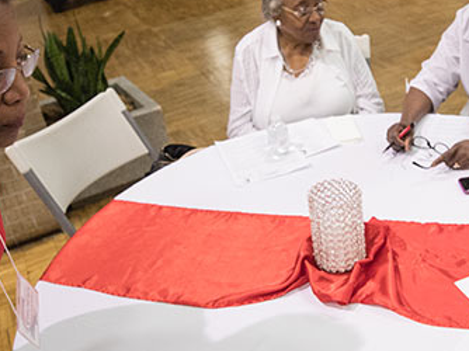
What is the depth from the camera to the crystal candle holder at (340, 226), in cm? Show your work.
Edge pixels: (333, 178), (342, 273)
Physical size across the view: about 24.2 cm
Apparent size = sqrt((342 - 333)^2 + (273 - 178)^2) = 95 px
Focal length: about 660 px
Distance = focal length * physical size / apparent size = 660 * 24.2 / 95 = 168.1 cm
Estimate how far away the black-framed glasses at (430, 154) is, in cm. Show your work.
Edge pixels: (413, 148), (448, 148)
Physical size across the view: about 12.3 cm
Apparent size = 448 - 413 = 35 px
Distance = focal length * physical size / apparent size = 660 * 12.3 / 35 = 231.9 cm
